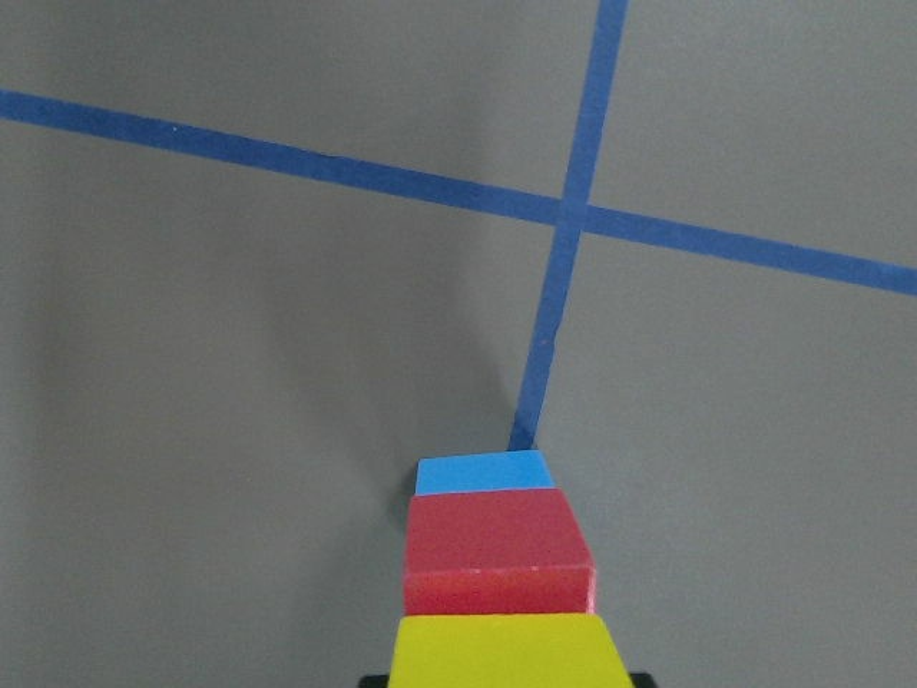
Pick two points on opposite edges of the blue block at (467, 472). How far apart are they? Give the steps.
Actual size ~ 4.6 cm
Endpoints: (418, 476), (546, 468)
Size in the image = sqrt((546 - 418)**2 + (476 - 468)**2) = 128 px
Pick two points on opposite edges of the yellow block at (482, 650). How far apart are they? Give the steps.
Actual size ~ 4.8 cm
Endpoints: (394, 650), (616, 650)
Size in the image = 616 - 394 = 222 px
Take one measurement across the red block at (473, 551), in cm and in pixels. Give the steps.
Actual size ~ 4.9 cm
Endpoints: (406, 553), (587, 550)
Size in the image = sqrt((587 - 406)**2 + (553 - 550)**2) = 181 px
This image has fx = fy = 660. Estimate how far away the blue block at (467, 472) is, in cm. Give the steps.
Depth = focal length * actual size / size in the image = 660 * 4.6 / 128 = 23.7 cm
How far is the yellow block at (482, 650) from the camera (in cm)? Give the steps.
Depth = focal length * actual size / size in the image = 660 * 4.8 / 222 = 14.3 cm
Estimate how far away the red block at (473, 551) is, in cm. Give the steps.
Depth = focal length * actual size / size in the image = 660 * 4.9 / 181 = 17.9 cm
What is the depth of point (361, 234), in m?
0.247
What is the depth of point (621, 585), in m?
0.279
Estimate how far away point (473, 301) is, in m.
0.254
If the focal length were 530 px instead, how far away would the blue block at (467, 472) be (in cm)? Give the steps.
Depth = focal length * actual size / size in the image = 530 * 4.6 / 128 = 19.0 cm
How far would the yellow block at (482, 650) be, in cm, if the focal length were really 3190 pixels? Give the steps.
Depth = focal length * actual size / size in the image = 3190 * 4.8 / 222 = 69.0 cm
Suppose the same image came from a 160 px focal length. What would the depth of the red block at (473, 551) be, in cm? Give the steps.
Depth = focal length * actual size / size in the image = 160 * 4.9 / 181 = 4.3 cm
